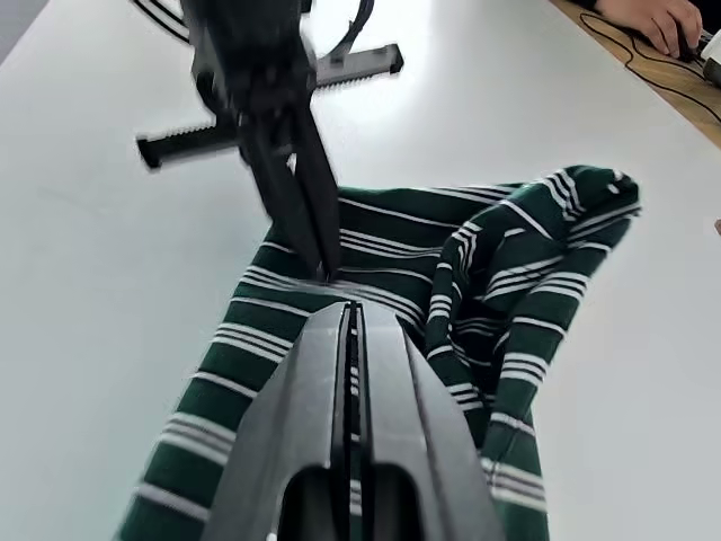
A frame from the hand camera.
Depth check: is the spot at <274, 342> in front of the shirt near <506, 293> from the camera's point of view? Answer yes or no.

Yes

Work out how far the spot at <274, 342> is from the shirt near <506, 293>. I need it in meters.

0.116

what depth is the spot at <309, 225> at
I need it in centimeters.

16.0

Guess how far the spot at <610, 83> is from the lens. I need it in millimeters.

435

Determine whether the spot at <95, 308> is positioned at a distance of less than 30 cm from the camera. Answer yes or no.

Yes

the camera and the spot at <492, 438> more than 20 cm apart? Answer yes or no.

No

